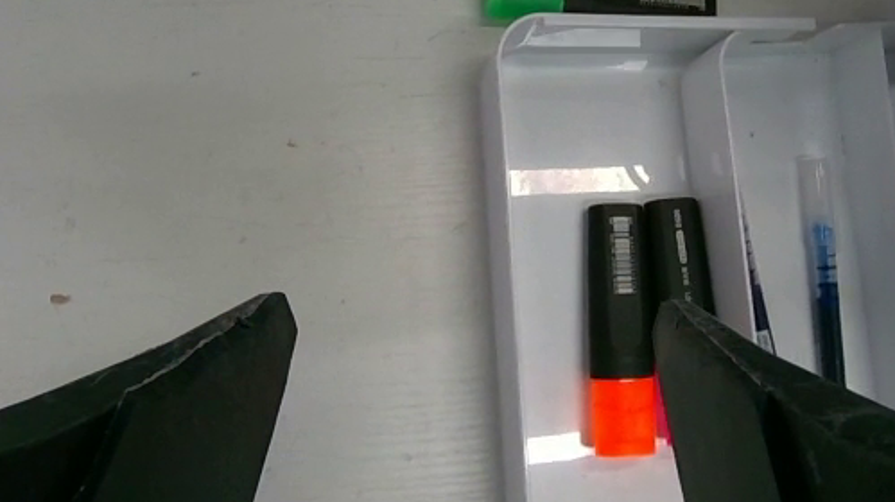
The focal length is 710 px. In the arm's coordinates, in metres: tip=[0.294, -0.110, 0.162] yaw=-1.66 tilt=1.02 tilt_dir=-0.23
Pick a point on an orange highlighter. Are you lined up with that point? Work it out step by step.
Orange highlighter: pixel (623, 388)
Going straight down, the gripper lands at: (410, 314)
Error right in the picture ≈ 0.086 m
Error up in the picture ≈ -0.030 m
Picture right, in the arm's axes = (cos(yaw), sin(yaw)) = (cos(-1.66), sin(-1.66)) = (-0.089, -0.996)
Picture up, in the arm's axes = (-sin(yaw), cos(yaw)) = (0.996, -0.089)
Move = error right × picture right + error up × picture up = 0.086 × (-0.089, -0.996) + (-0.030) × (0.996, -0.089) = (-0.038, -0.083) m
New position = tip + move = (0.294, -0.110) + (-0.038, -0.083) = (0.256, -0.193) m
Distance to move = √((-0.038)² + (-0.083)²) = 0.091 m
Lined up (within 0.02 m)? 0.091 ≥ 0.02, so no
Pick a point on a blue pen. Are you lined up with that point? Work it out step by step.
Blue pen: pixel (815, 174)
Going straight down, the gripper lands at: (410, 314)
Error right in the picture ≈ 0.187 m
Error up in the picture ≈ 0.065 m
Picture right, in the arm's axes = (cos(yaw), sin(yaw)) = (cos(-1.66), sin(-1.66)) = (-0.089, -0.996)
Picture up, in the arm's axes = (-sin(yaw), cos(yaw)) = (0.996, -0.089)
Move = error right × picture right + error up × picture up = 0.187 × (-0.089, -0.996) + 0.065 × (0.996, -0.089) = (0.048, -0.192) m
New position = tip + move = (0.294, -0.110) + (0.048, -0.192) = (0.342, -0.302) m
Distance to move = √(0.048² + (-0.192)²) = 0.198 m
Lined up (within 0.02 m)? 0.198 ≥ 0.02, so no
